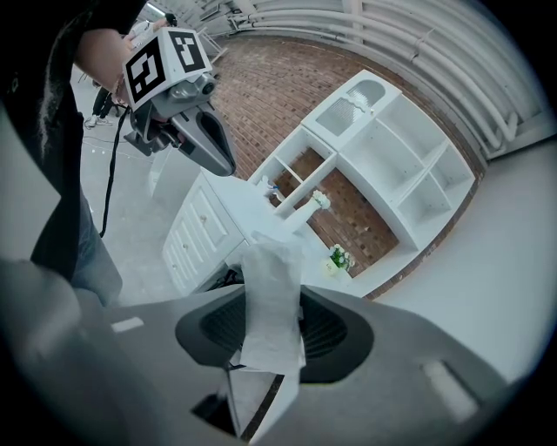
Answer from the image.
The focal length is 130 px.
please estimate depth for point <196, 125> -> About 11.8 cm from the camera.
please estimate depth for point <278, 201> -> About 84.2 cm from the camera.
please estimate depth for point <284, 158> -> About 87.0 cm from the camera.
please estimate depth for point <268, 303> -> About 9.4 cm from the camera.
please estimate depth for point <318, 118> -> About 63.9 cm from the camera.
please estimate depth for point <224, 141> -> About 16.5 cm from the camera.
